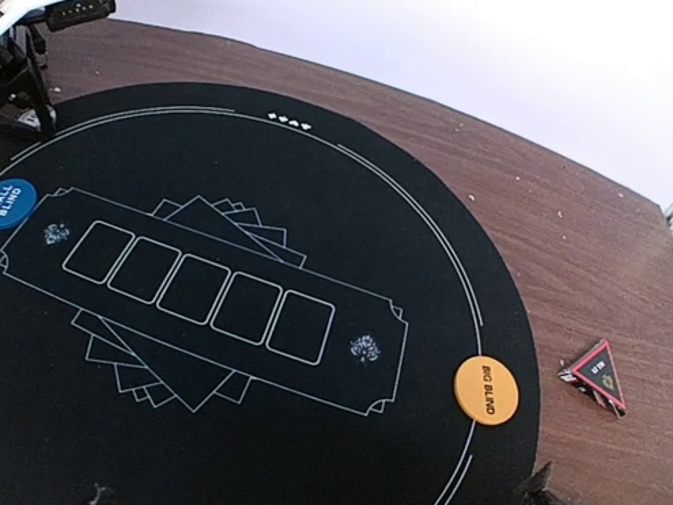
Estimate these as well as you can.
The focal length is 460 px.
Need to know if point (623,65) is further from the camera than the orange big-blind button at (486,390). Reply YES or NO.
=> YES
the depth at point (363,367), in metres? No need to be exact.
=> 0.27 metres
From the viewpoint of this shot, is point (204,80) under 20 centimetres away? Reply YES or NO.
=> NO
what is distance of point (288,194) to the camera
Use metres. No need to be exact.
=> 0.35 metres
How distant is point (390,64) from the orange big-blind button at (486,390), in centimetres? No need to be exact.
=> 38 centimetres
